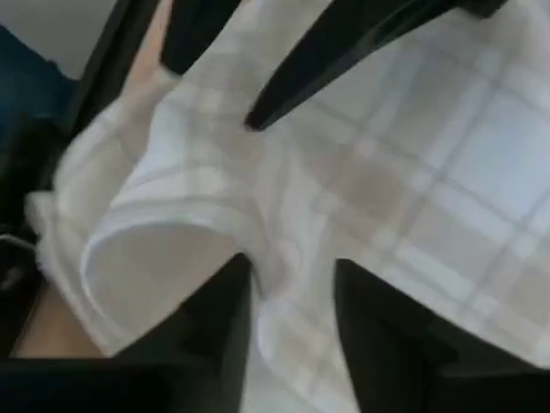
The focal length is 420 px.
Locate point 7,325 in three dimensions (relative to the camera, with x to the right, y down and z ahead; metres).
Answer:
(-0.089, 0.039, 0.133)

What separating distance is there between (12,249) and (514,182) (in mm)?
174

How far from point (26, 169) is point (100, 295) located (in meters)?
0.053

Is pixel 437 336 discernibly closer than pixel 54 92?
Yes

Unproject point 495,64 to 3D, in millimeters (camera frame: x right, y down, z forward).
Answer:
(78, -50, 150)

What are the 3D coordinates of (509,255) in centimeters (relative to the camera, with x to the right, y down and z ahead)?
(8.7, 1.8, 15.8)

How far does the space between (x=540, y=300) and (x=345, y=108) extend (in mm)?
103

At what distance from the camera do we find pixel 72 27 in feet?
3.470

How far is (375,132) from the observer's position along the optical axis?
15.9cm

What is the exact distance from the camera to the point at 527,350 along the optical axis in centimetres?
16.1

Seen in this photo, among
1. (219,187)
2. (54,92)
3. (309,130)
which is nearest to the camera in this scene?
(219,187)

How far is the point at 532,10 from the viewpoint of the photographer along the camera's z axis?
148mm

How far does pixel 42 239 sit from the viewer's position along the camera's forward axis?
13.9cm

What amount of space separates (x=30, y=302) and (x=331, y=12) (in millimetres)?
137

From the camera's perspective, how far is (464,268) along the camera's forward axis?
0.158 meters

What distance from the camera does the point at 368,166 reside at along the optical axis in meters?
0.160

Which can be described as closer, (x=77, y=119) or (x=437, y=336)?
(x=437, y=336)

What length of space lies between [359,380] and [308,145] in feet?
0.313

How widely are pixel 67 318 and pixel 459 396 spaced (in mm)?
148

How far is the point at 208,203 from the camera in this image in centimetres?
12.3

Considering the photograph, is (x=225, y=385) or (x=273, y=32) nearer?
(x=225, y=385)

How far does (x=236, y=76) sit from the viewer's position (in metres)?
0.149

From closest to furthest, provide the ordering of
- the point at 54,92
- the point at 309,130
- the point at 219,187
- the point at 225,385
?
the point at 225,385, the point at 219,187, the point at 309,130, the point at 54,92
